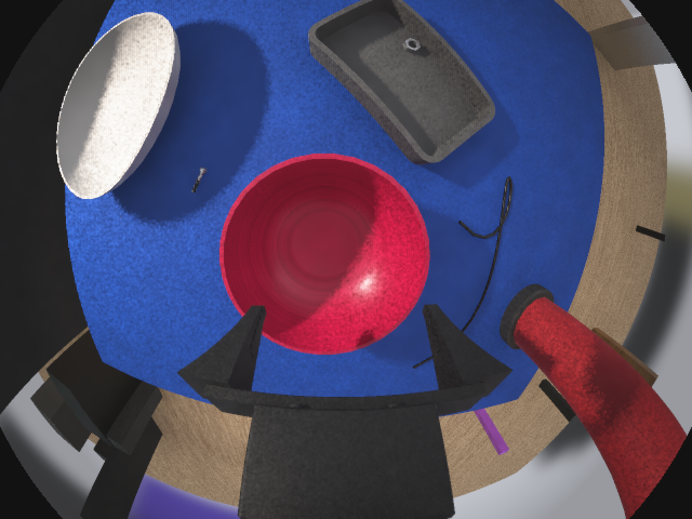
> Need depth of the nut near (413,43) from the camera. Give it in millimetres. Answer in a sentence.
Seen from the camera, the nut near (413,43) lies at a depth of 144 mm.
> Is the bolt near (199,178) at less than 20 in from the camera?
Yes
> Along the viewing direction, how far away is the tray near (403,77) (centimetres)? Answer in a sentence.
Along the camera's viewing axis, the tray near (403,77) is 15.8 cm out.
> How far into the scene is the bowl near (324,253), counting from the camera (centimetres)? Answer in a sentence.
The camera sees the bowl near (324,253) at a depth of 20.0 cm.
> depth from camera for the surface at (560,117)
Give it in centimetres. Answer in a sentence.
The camera is separated from the surface at (560,117) by 17.2 cm.
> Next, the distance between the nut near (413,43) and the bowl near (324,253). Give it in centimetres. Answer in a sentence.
distance from the nut near (413,43) to the bowl near (324,253) is roughly 20.9 cm
